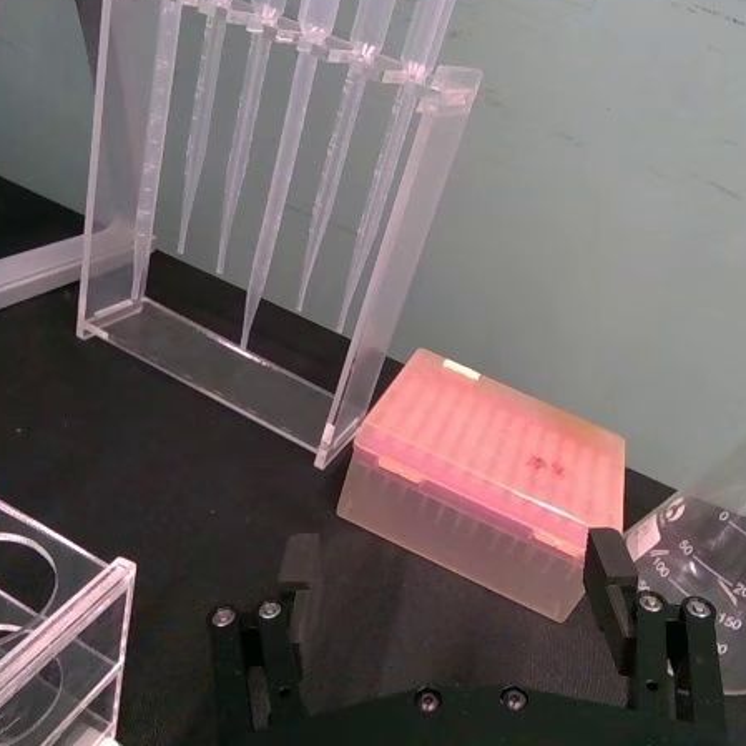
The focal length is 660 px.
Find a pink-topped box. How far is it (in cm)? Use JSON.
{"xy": [477, 476], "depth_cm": 26.7}
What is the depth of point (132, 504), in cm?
26.8
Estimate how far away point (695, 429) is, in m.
0.69
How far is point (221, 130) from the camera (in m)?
0.72
